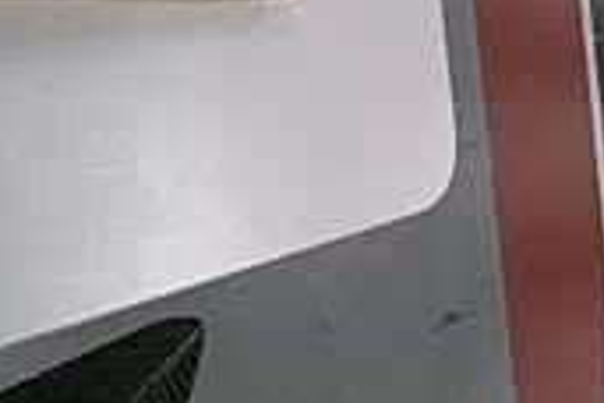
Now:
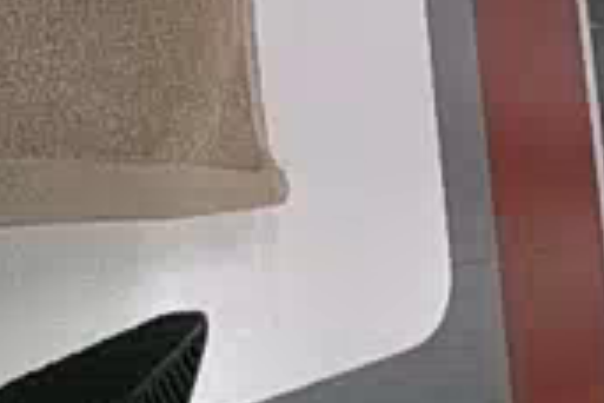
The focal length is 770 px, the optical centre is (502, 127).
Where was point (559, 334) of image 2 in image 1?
[549, 216]
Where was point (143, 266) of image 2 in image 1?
[150, 122]
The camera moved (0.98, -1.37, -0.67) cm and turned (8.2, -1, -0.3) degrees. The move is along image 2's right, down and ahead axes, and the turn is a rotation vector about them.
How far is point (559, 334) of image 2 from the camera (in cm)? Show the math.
Match in image 1: (549, 216)
Lens distortion: small
Without the rotation = (549, 216) rotated by (-8.2, 1, 0.3) degrees = (563, 331)
Parallax in x = 563 - 559 = 4 px, too small to triangulate
Depth ~ 243.6 cm
